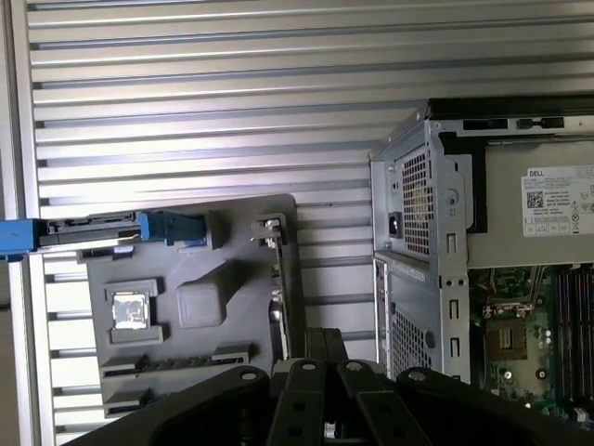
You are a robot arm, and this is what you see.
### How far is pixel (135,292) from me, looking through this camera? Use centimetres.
About 36 centimetres

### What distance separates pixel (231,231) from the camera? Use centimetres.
About 37 centimetres

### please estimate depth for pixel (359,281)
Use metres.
About 0.38 metres

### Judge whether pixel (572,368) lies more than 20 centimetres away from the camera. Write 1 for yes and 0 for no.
1

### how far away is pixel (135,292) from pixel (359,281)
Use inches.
About 9 inches

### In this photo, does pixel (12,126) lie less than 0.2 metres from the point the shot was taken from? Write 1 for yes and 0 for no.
0

